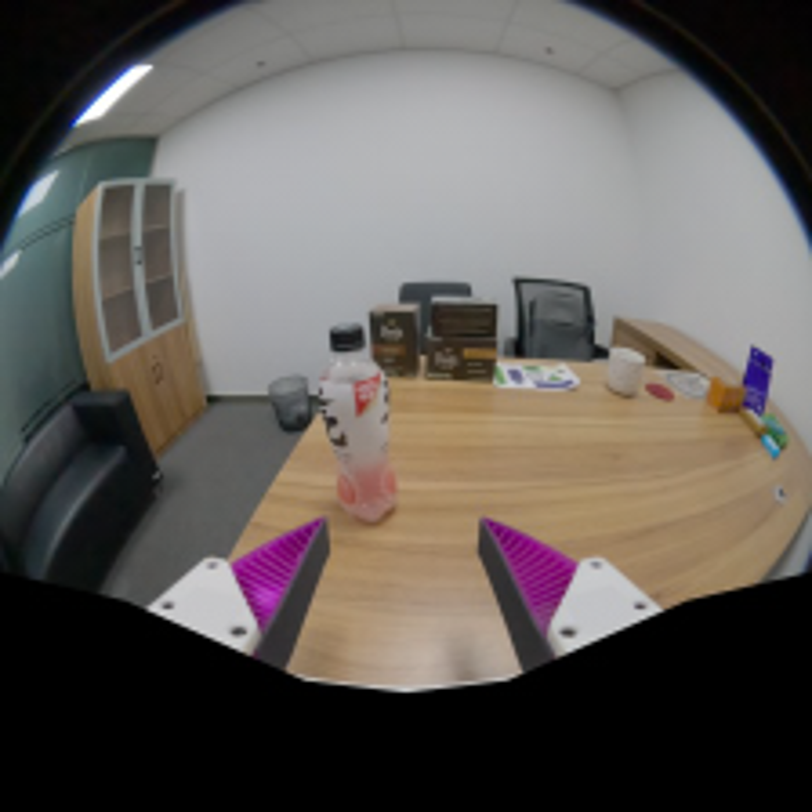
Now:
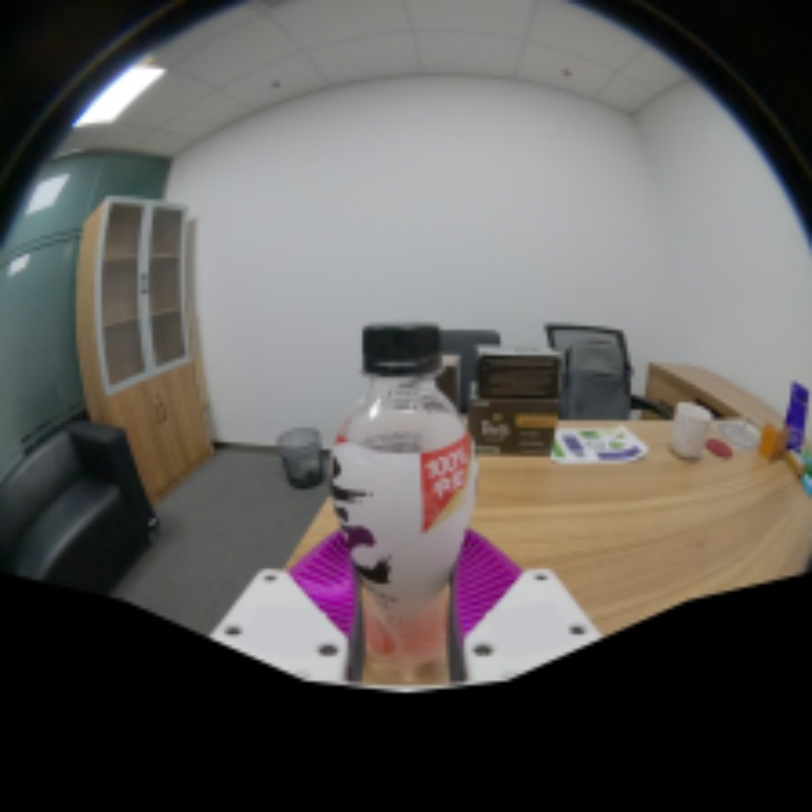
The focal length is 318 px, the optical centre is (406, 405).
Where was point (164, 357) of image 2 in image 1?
[159, 321]
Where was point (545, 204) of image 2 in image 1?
[519, 168]
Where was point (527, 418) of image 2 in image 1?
[471, 352]
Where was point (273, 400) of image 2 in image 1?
[263, 352]
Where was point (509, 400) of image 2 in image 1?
[457, 338]
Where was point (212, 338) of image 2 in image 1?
[203, 299]
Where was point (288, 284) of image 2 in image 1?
[274, 244]
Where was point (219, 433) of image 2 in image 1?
[212, 387]
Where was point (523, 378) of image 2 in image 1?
[468, 320]
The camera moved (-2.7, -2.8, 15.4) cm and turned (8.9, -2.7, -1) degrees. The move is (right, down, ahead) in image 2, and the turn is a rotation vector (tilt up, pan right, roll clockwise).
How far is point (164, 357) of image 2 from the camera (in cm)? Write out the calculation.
Same point in image 1: (159, 321)
Lens distortion: too large to triangulate
Depth ~ 155.3 cm
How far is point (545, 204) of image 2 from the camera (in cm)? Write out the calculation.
Same point in image 1: (519, 168)
Lens distortion: too large to triangulate
Depth ~ 135.4 cm
